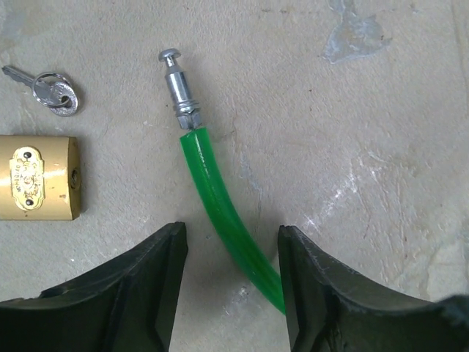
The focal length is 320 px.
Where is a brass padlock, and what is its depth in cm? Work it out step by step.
Pixel: (36, 177)
Edge pixels: (7, 136), (7, 219)
Apparent size = 219 - 136 = 83 px
True size ≈ 3.5 cm
Distance from the camera = focal length × true size / apparent size = 320 × 3.5 / 83 = 13.5 cm
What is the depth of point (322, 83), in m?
0.15
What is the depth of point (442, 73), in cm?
15.5
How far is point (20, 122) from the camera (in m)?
0.14
